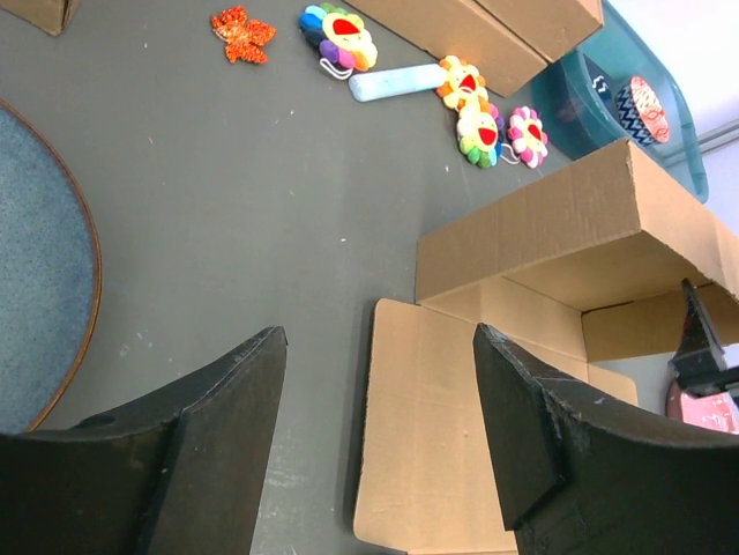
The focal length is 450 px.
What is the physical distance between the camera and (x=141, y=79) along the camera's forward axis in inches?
11.06

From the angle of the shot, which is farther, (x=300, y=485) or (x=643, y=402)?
(x=643, y=402)

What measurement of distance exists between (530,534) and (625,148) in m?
0.23

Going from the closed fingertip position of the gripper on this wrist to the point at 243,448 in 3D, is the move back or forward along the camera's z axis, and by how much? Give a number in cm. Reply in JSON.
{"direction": "back", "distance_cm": 4.4}

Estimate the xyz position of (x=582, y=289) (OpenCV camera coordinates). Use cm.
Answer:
(21.3, 1.2, 46.3)

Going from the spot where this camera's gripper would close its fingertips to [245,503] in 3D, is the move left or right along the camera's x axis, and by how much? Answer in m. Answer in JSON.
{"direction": "left", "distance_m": 0.032}

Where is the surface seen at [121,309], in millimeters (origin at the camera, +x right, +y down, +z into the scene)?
(-137, 17, 241)

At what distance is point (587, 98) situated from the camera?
51.0 centimetres

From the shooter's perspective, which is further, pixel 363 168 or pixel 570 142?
pixel 570 142

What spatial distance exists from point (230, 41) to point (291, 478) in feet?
0.99

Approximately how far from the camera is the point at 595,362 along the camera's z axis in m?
0.52

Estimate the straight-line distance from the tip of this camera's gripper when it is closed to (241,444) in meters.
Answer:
0.06

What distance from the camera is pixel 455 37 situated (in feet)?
1.52

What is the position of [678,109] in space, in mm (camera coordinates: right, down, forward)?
(511, -285, 752)

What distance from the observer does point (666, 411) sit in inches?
23.18

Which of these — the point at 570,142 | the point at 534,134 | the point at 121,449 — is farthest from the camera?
the point at 570,142

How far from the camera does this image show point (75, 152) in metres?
0.25

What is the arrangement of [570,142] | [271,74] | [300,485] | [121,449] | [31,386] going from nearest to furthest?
[121,449] → [31,386] → [300,485] → [271,74] → [570,142]

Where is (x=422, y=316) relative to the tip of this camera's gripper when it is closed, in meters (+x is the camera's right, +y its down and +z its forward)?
(0.037, 0.012, 0.222)

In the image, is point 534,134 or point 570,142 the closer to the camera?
point 534,134

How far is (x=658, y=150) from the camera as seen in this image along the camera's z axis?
29.48 inches

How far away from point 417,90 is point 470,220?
0.17 m

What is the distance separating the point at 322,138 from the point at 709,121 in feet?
2.76

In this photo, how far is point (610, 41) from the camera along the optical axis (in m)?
0.68

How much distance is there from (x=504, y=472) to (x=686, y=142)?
833 millimetres

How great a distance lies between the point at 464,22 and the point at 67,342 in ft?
1.44

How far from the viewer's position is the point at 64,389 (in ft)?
0.65
